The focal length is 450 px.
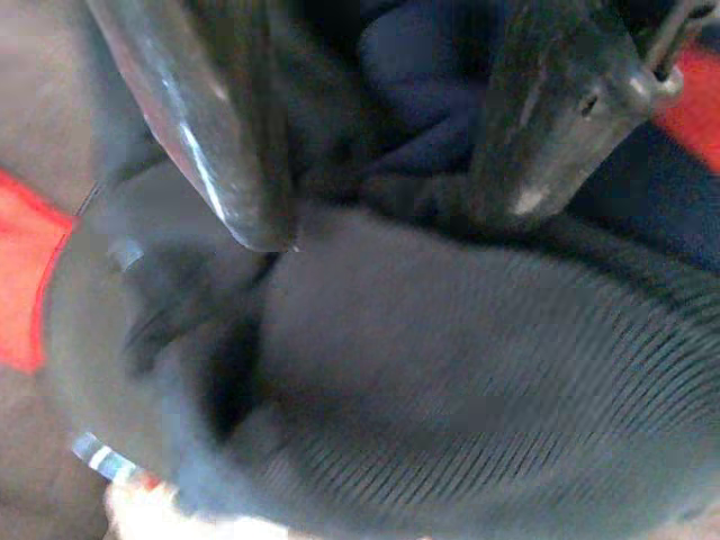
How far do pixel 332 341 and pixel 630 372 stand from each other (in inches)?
2.31

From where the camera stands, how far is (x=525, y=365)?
0.284 feet

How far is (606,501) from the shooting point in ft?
0.304

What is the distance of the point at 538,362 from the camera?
0.086 metres

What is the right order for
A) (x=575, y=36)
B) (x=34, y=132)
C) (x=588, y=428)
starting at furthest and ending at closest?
(x=34, y=132)
(x=588, y=428)
(x=575, y=36)

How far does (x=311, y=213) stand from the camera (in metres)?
0.105

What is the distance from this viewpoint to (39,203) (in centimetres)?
55.5

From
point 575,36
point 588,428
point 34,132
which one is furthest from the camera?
point 34,132

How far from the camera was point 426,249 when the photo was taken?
92mm

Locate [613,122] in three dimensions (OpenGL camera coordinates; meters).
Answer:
(0.034, 0.021, -0.060)

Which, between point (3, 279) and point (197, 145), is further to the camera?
point (3, 279)

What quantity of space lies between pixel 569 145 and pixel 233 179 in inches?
1.93

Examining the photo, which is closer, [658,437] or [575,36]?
[575,36]

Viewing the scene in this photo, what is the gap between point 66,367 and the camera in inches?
13.30

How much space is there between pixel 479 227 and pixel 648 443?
55 mm

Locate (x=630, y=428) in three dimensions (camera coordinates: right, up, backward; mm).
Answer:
(52, -30, -86)

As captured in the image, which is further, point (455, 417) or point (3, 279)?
point (3, 279)

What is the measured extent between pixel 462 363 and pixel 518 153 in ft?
0.139

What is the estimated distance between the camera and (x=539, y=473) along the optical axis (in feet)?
0.284

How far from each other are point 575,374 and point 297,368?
2.22 inches

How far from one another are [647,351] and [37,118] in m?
0.648

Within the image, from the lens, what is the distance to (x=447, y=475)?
0.086 meters

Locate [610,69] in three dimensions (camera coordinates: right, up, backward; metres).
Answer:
(0.032, 0.026, -0.056)
